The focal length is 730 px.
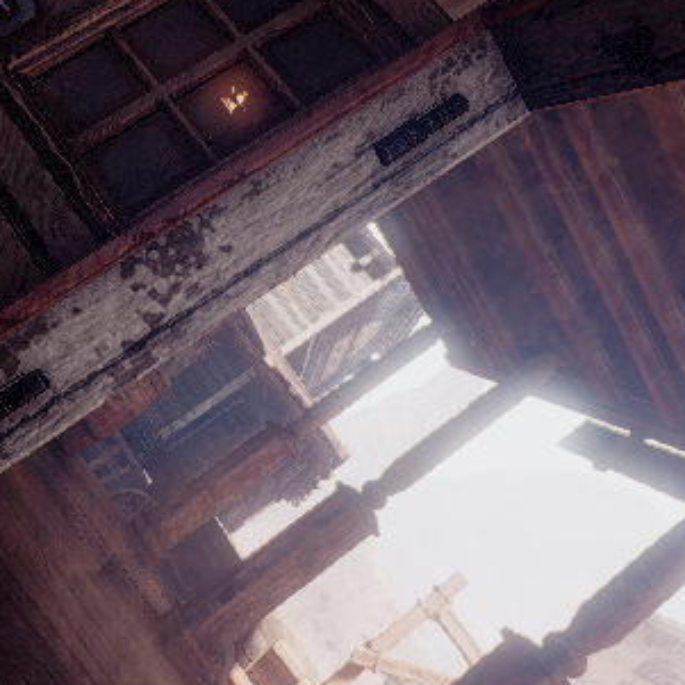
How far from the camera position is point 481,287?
671cm

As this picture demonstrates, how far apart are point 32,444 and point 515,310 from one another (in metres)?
5.42

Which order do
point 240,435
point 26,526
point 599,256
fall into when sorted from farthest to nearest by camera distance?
point 240,435, point 599,256, point 26,526

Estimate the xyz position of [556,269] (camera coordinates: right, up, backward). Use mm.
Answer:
(1507, 561, -5558)

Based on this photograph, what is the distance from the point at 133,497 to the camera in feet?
31.0

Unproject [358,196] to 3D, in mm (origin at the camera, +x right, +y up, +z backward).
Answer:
(35, 410, -2012)

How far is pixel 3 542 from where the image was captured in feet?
9.41

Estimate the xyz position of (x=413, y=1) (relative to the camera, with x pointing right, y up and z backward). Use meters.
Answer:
(0.21, 1.04, -2.18)

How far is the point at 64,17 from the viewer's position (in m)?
2.04

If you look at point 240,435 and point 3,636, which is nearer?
point 3,636

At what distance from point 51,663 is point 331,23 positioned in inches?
217

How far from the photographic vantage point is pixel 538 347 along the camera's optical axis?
6.75m

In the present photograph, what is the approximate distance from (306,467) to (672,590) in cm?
1033

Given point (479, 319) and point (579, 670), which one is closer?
point (579, 670)

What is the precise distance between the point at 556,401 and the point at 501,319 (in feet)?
2.73

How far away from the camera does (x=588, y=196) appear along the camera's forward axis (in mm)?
4896

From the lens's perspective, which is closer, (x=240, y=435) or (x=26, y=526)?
(x=26, y=526)

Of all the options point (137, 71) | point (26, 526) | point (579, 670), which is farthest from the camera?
point (579, 670)

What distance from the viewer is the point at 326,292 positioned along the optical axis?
1450cm

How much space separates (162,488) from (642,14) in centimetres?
867

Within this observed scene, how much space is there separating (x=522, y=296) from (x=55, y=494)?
4.05 metres

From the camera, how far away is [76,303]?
1.75 meters

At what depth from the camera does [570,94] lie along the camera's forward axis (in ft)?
6.60
